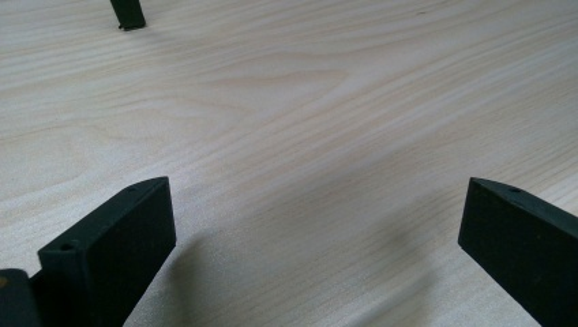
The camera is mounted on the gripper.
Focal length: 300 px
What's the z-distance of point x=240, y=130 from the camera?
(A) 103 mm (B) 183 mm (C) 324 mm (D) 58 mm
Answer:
B
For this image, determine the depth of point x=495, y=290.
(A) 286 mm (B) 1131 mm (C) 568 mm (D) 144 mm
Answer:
D
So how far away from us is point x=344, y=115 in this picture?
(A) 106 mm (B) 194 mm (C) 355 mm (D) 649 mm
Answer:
B
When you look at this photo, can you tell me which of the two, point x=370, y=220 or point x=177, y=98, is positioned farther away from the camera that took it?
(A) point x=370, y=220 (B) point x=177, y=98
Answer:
B
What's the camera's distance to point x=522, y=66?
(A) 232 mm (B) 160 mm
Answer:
A
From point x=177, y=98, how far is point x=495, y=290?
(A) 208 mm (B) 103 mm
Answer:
A
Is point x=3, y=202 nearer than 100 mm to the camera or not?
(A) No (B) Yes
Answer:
A
